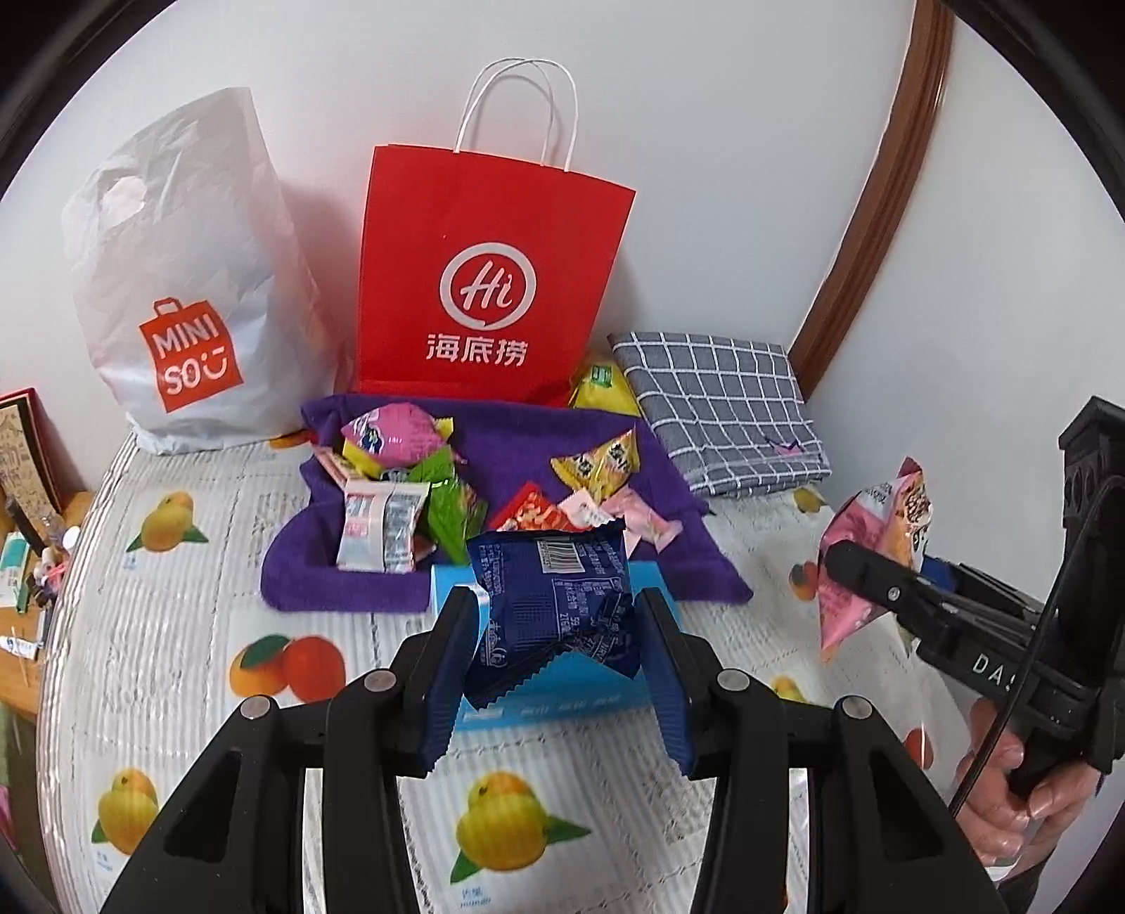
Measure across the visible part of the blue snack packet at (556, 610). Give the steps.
True size ~ 3.9 cm
Endpoints: (489, 619), (632, 601)
Apparent size = sqrt((632 - 489)**2 + (619 - 601)**2) = 144 px
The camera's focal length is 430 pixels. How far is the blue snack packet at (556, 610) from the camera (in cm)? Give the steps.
Distance = focal length * true size / apparent size = 430 * 3.9 / 144 = 11.6 cm
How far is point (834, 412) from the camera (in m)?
0.633
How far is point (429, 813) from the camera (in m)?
0.186
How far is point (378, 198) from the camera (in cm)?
25.9
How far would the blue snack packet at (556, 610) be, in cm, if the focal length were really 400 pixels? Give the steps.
Distance = focal length * true size / apparent size = 400 * 3.9 / 144 = 10.8 cm
